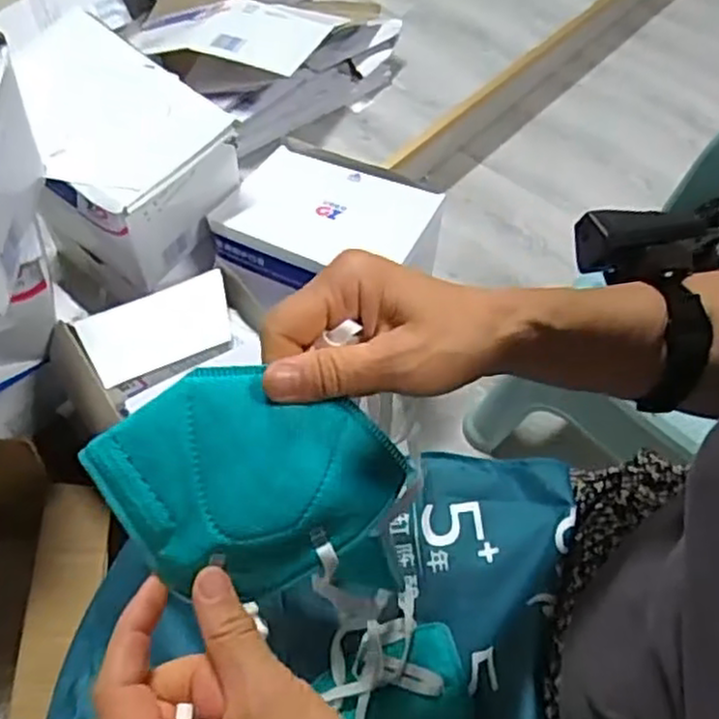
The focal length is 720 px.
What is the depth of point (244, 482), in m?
0.311
